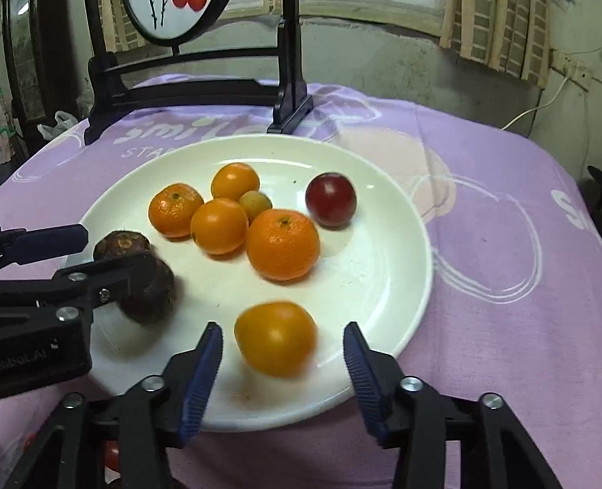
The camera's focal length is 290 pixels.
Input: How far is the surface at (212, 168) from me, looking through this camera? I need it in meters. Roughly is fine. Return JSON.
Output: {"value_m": 0.26}
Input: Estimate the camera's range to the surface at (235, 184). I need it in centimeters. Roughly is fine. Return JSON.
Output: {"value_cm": 21}
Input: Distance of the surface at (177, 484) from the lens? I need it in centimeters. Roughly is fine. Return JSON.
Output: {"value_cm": 10}
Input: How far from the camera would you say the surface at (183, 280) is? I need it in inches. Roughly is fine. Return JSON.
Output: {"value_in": 7}
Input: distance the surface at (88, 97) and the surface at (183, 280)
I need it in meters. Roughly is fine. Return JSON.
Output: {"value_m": 1.52}
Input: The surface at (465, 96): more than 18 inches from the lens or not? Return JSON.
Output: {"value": true}
